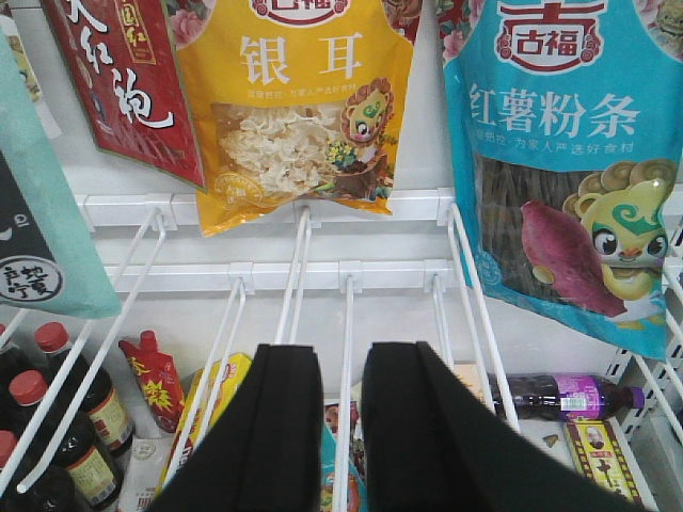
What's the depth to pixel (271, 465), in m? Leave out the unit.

0.075

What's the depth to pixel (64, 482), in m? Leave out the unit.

0.570

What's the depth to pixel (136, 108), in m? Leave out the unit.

0.414

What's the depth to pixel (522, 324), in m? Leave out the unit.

0.669

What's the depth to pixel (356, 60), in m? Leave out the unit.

0.392

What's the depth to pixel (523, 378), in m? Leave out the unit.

0.727

